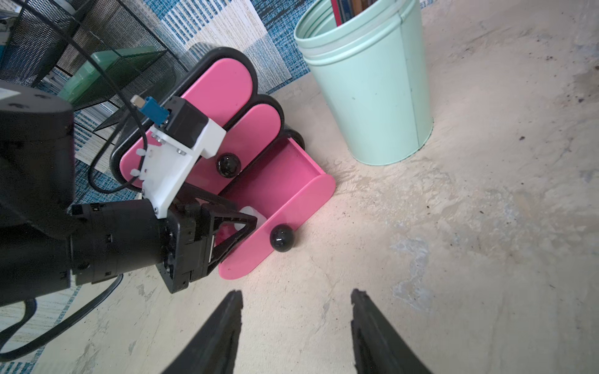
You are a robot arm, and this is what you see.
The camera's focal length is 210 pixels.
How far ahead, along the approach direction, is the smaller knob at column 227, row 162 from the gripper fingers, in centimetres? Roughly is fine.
Roughly 19 centimetres
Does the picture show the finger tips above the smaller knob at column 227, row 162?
No
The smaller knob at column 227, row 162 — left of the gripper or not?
Yes
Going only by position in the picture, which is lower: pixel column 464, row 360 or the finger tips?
Pixel column 464, row 360
